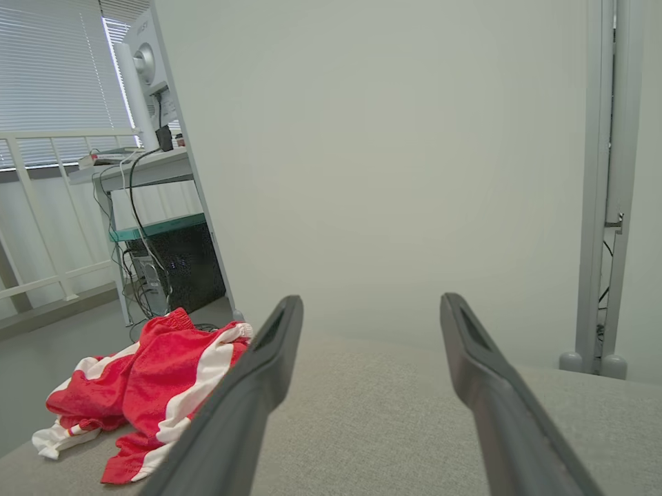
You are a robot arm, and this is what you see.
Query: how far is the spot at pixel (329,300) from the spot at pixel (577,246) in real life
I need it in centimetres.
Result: 55.6
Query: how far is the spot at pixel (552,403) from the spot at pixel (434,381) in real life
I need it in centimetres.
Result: 12.4
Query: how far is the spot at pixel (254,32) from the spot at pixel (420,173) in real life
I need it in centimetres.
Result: 47.5
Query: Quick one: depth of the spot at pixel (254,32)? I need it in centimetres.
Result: 73.3
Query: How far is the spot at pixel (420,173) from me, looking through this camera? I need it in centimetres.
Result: 63.5
